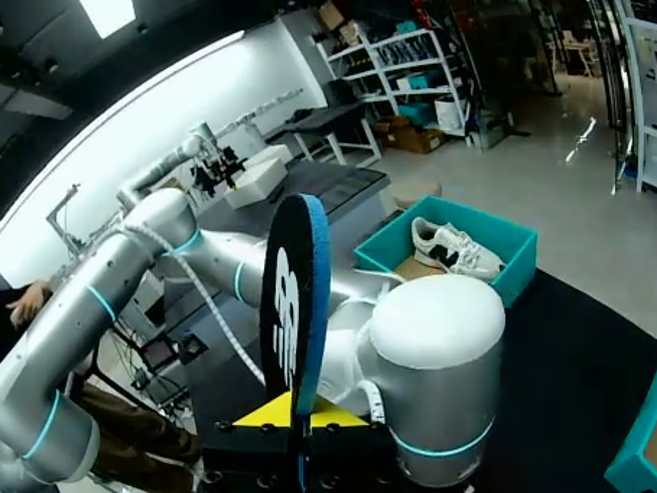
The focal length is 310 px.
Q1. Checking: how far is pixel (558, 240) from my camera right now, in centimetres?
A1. In camera coordinates, pixel (558, 240) has a depth of 162.1 centimetres.

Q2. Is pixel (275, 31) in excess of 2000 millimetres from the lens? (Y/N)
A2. Y.

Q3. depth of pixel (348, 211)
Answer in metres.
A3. The distance between the lens and pixel (348, 211) is 1.426 metres.

